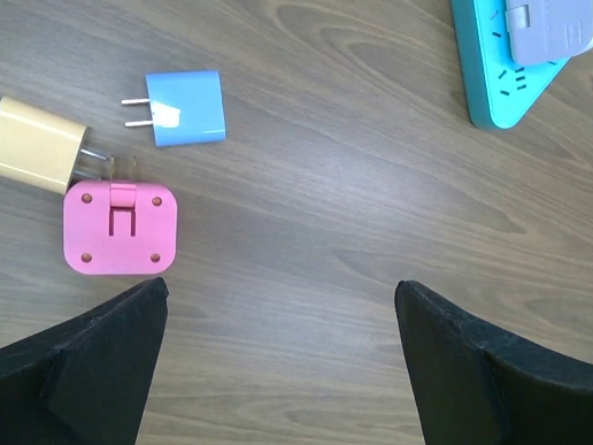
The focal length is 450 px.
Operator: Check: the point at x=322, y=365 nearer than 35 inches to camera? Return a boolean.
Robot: true
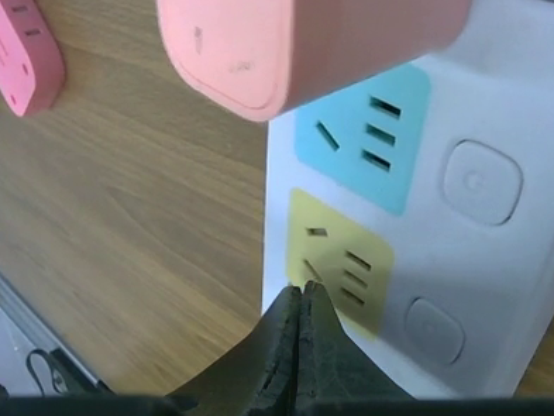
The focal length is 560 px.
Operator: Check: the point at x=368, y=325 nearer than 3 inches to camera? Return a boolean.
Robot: false
